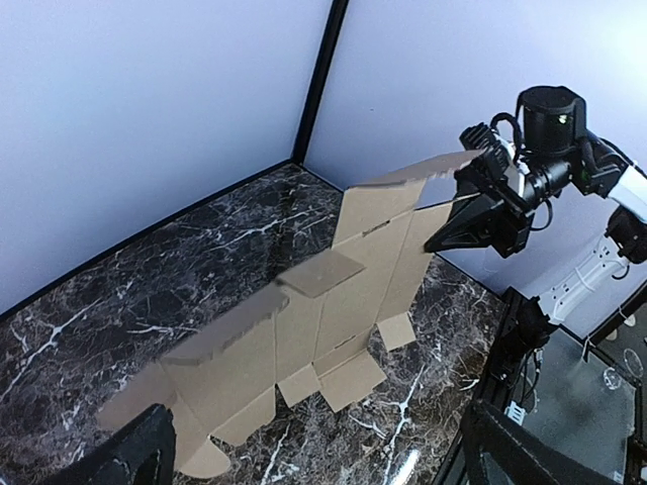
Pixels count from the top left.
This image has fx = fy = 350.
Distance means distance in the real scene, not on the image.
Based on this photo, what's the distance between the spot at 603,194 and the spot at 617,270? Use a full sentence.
The distance of the spot at 603,194 from the spot at 617,270 is about 24.6 cm.
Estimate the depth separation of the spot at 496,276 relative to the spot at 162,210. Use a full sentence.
Relative to the camera, the spot at 496,276 is deeper than the spot at 162,210 by 14.6 cm.
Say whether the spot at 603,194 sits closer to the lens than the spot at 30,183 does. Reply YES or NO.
YES
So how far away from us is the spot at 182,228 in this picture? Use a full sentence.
The spot at 182,228 sits 70.2 cm from the camera.
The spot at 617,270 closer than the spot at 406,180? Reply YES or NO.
NO
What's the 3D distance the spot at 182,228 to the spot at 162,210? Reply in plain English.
Straight-line distance, the spot at 182,228 to the spot at 162,210: 6.6 cm.
